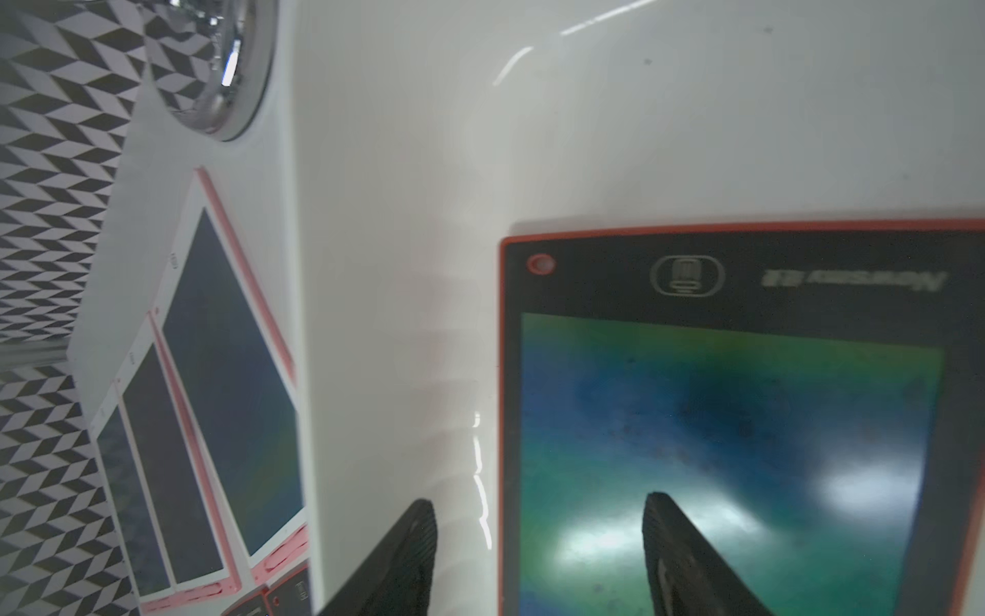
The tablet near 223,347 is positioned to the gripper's left.
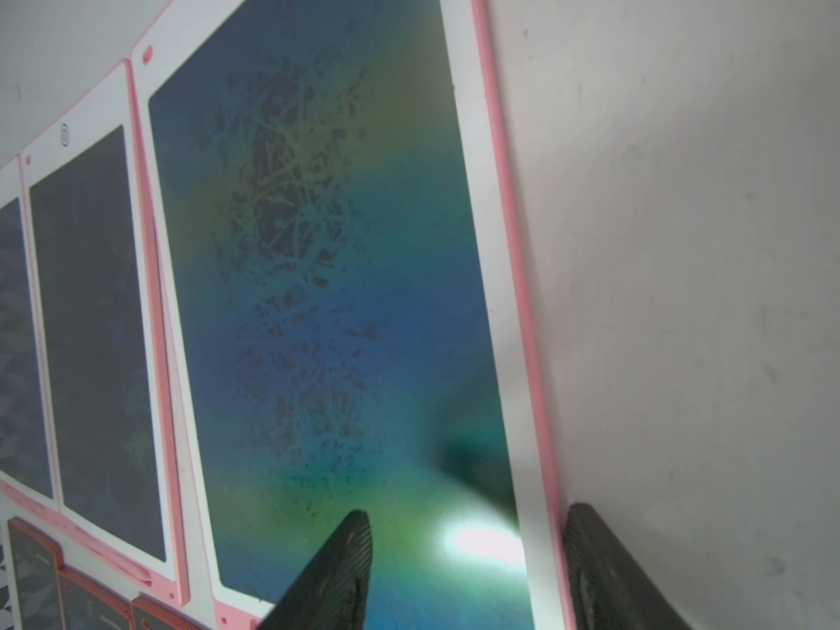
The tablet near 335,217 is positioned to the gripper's left.
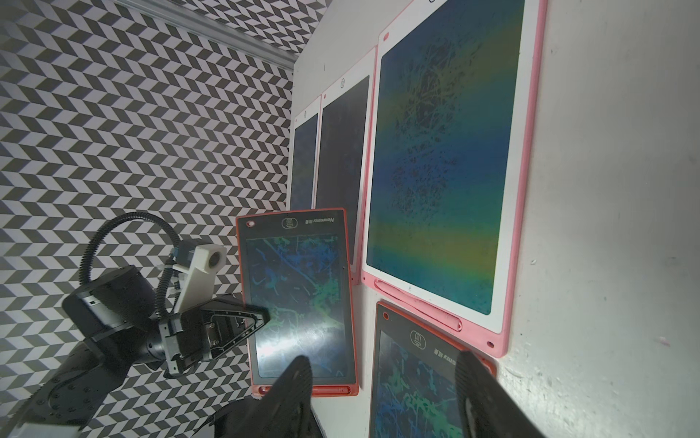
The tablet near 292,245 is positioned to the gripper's left.
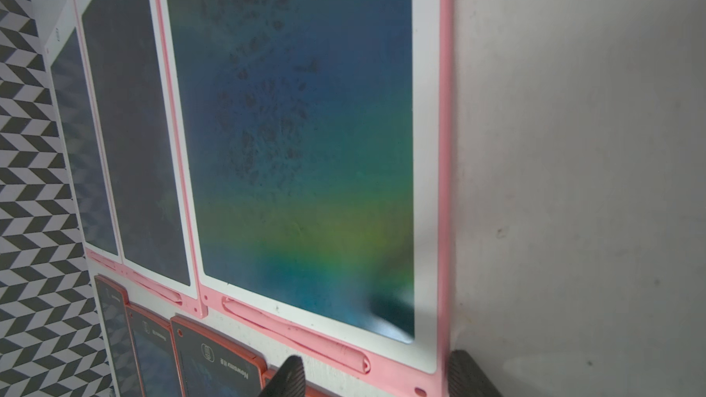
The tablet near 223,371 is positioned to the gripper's left.
